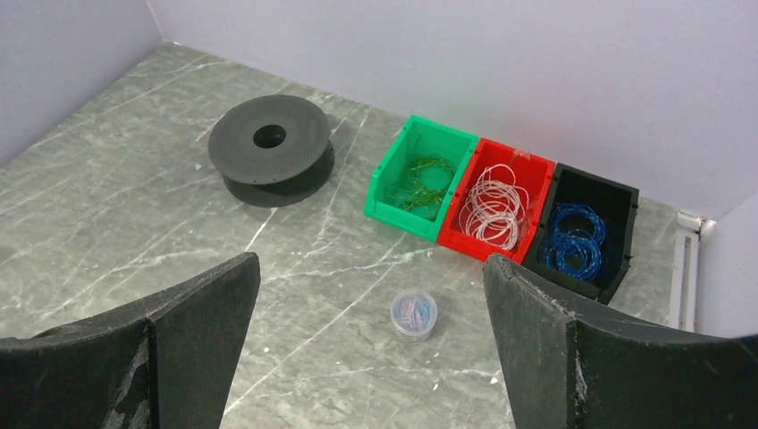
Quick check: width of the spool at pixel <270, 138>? 18.5 cm.
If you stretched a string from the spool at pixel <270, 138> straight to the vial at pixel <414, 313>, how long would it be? 38.4 cm.
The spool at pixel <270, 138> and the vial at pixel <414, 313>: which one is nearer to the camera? The vial.
